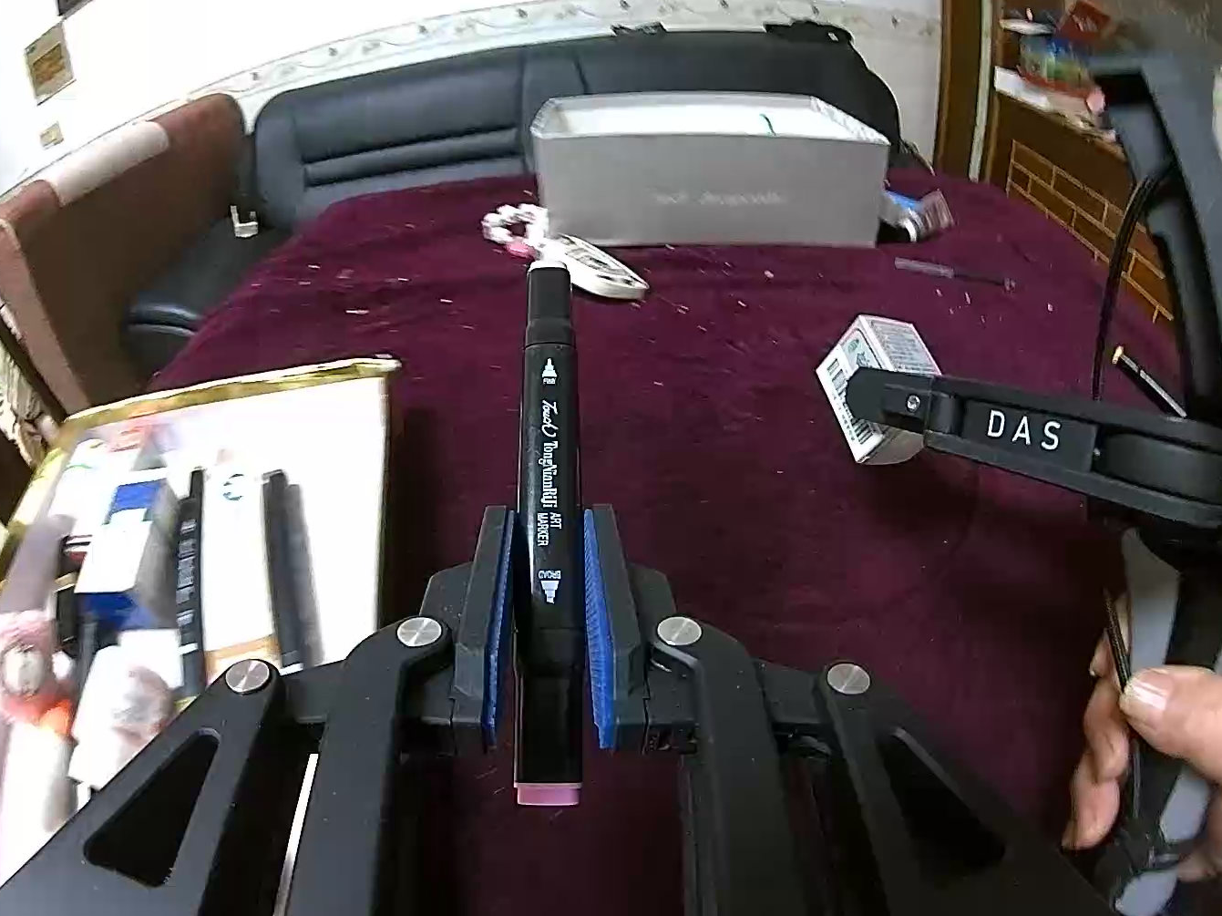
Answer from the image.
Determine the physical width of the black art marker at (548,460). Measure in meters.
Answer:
0.014 m
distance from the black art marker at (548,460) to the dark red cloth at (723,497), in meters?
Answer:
0.152 m
